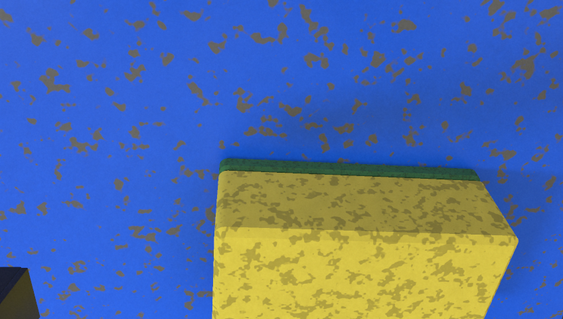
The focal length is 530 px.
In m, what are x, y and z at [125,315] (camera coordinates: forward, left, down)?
(0.210, 0.062, 0.062)

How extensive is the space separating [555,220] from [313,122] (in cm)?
10.2

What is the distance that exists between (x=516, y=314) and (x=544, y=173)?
74 mm

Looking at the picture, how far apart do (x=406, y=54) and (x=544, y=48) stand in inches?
1.63

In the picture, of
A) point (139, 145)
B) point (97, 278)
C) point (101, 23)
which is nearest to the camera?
point (101, 23)

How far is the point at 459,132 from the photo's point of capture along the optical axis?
17.1 cm

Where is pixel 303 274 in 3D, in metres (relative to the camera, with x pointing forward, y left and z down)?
(0.151, -0.006, 0.033)

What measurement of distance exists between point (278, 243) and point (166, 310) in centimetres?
8.8

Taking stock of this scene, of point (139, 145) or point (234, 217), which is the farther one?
point (139, 145)

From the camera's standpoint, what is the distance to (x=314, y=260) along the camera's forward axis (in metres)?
0.148

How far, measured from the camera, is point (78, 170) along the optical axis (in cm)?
17.1

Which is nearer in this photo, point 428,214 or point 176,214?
point 428,214

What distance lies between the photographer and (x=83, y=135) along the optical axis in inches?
6.45

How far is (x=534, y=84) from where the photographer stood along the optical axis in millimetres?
163

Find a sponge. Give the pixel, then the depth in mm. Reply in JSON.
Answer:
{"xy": [355, 242], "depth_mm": 146}

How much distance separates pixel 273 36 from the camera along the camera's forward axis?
0.150 m

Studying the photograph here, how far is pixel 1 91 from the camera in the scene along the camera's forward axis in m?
0.154

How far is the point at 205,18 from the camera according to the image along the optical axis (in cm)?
14.6
